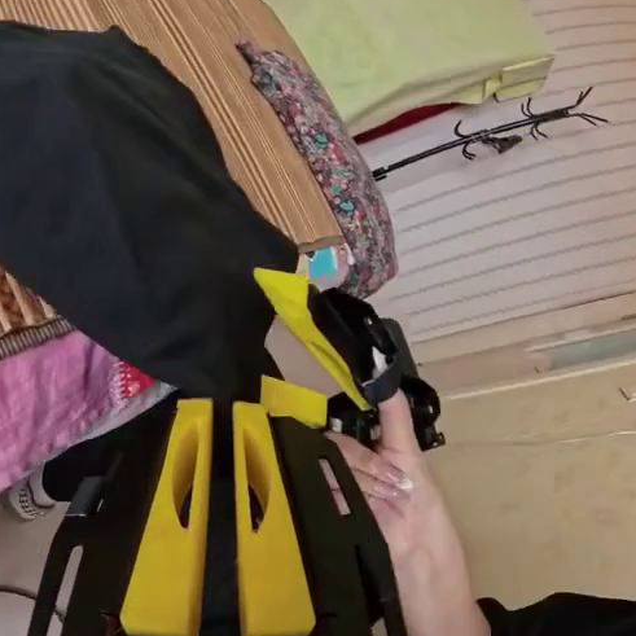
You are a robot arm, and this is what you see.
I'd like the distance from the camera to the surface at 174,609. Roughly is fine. 5 centimeters
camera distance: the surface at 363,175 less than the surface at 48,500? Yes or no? No
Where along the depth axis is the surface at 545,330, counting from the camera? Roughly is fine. 204 centimeters
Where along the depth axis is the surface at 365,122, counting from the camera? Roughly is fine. 176 centimeters
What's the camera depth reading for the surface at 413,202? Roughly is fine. 212 centimeters
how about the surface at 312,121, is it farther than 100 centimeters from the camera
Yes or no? No
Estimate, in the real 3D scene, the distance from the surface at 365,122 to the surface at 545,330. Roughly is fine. 149 centimeters
